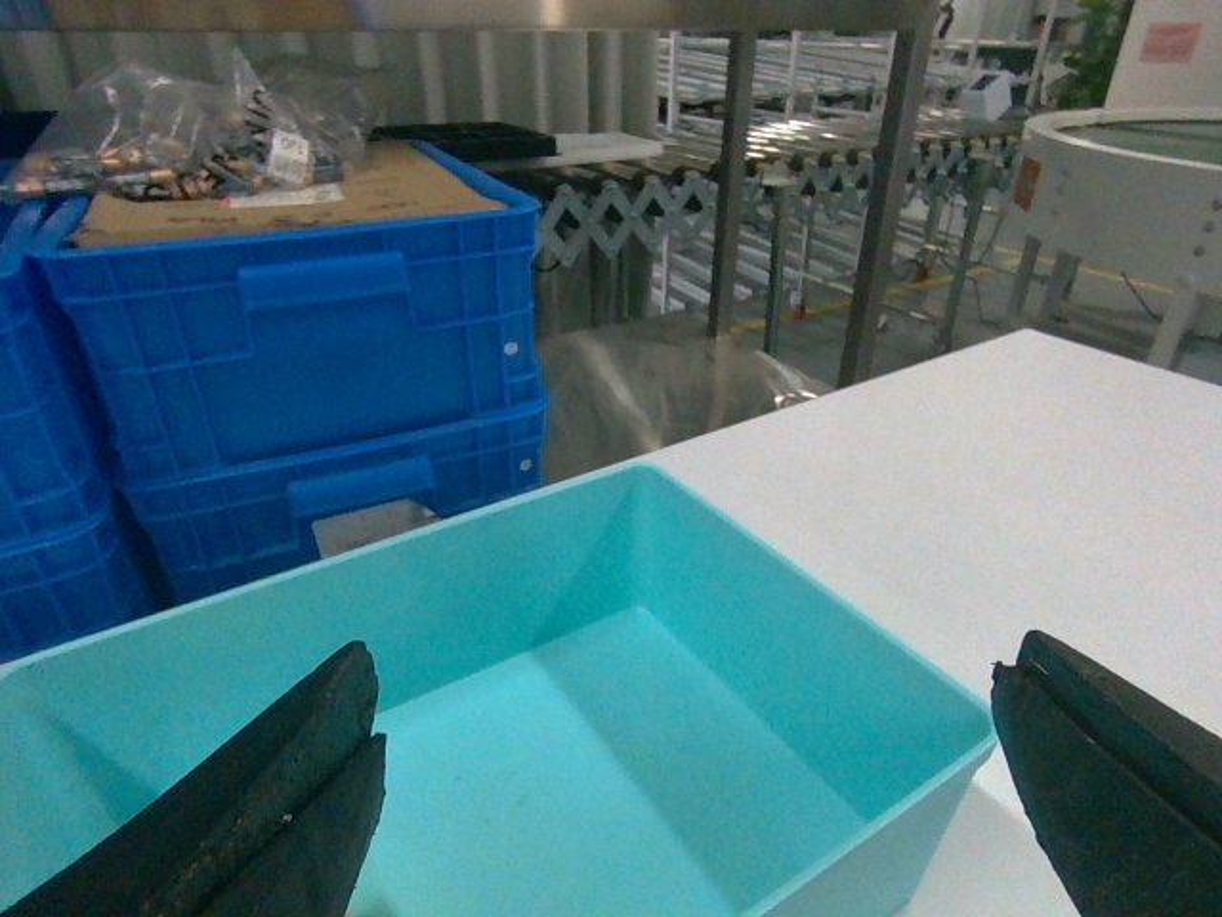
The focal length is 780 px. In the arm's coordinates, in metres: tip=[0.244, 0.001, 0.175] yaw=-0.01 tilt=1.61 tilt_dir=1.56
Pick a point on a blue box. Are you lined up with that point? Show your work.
Blue box: at (802, 660)
Spot straight below the gripper: below the image
Error right in the image ≈ 0.073 m
Error up in the image ≈ 0.199 m
Image right, in the arm's axes = (cos(yaw), sin(yaw)) = (cos(-0.01), sin(-0.01)) = (1.000, -0.010)
Image up, in the arm's axes = (-sin(yaw), cos(yaw)) = (0.010, 1.000)
Move = error right × image right + error up × image up = 0.073 × (1.000, -0.010) + 0.199 × (0.010, 1.000) = (0.075, 0.198) m
New position = tip + move = (0.244, 0.001) + (0.075, 0.198) = (0.319, 0.199) m
Length of the move = √(0.075² + 0.198²) = 0.212 m
Lined up (within 0.02 m)? 0.212 ≥ 0.02, so no
